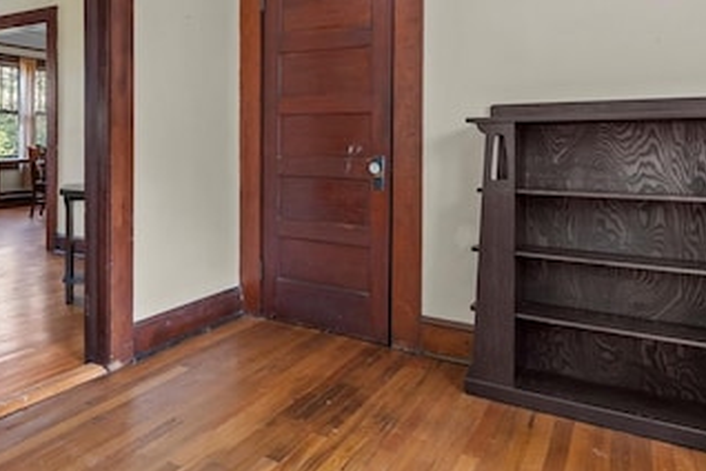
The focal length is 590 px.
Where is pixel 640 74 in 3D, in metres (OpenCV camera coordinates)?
(1.18, -0.71, 2.78)

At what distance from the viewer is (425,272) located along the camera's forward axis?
10.7ft

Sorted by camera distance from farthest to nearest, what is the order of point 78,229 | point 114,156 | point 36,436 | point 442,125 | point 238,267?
point 78,229 > point 238,267 > point 442,125 > point 114,156 > point 36,436

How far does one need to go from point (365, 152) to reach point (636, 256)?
4.25 feet

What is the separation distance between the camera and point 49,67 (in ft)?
16.4

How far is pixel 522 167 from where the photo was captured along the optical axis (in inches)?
114

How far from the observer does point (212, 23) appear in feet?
10.7

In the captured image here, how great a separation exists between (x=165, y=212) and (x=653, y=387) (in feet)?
7.57

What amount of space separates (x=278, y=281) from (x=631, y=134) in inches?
77.2

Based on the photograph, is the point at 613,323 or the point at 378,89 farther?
the point at 378,89

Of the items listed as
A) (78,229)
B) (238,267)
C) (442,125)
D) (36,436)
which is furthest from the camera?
(78,229)

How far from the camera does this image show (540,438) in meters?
2.54

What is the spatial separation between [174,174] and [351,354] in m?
1.32

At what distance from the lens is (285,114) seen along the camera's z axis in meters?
3.47

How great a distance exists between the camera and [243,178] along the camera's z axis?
11.9 ft

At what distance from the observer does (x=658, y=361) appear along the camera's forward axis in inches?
113

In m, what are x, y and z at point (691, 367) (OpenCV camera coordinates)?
(1.29, 0.49, 2.85)

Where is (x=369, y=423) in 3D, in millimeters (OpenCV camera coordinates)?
(28, 713, 2519)

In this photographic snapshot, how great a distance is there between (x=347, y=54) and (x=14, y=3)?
411 centimetres

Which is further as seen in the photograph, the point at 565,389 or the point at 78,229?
the point at 78,229

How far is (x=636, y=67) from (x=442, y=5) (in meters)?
0.89

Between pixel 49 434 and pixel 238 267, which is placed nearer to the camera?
pixel 49 434

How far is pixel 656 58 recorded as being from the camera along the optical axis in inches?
108
